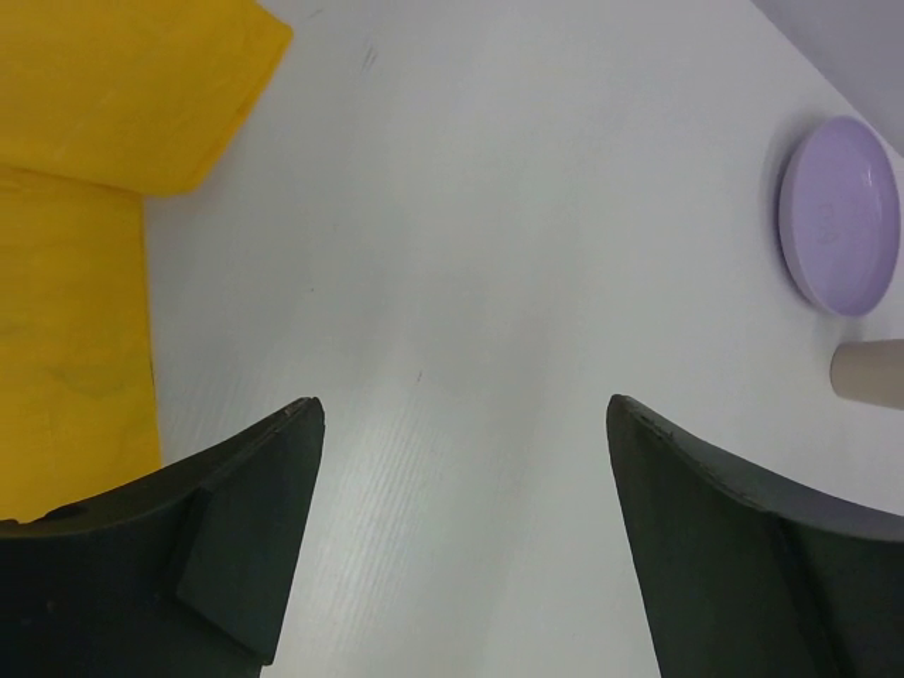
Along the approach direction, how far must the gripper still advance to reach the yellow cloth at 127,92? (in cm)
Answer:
~18.5 centimeters
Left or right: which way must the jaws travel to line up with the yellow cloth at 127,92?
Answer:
left
